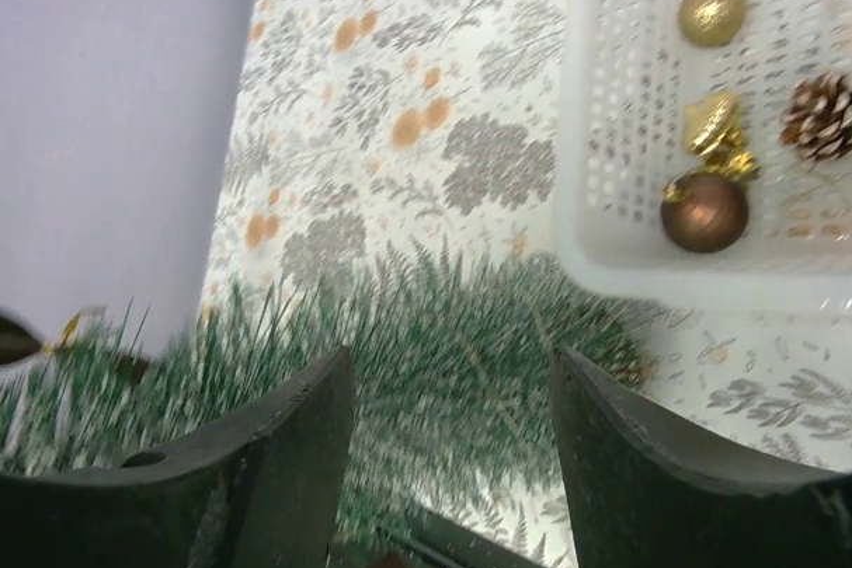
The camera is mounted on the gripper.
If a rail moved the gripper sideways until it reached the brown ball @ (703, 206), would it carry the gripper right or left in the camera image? right
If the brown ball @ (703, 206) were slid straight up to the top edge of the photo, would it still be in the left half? no
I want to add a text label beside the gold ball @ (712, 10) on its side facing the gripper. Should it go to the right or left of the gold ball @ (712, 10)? left
